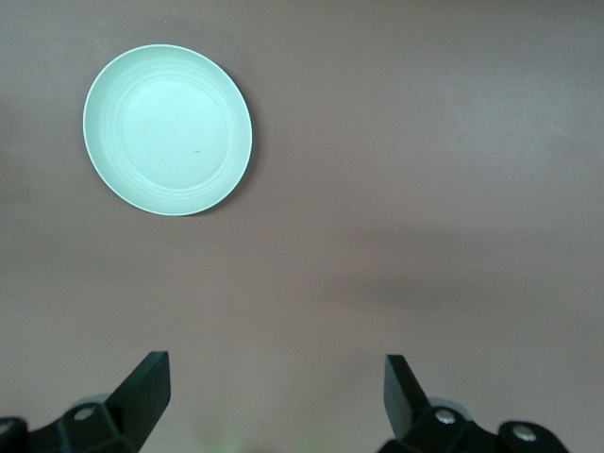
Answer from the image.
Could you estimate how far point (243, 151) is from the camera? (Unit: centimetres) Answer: 51.2 cm.
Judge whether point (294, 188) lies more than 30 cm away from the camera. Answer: Yes.
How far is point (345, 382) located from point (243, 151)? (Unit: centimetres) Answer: 42.2 cm.
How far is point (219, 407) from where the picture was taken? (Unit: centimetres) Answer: 62.9 cm.
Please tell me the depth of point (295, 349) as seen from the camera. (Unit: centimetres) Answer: 60.9 cm.
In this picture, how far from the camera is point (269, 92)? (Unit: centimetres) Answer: 51.2 cm.
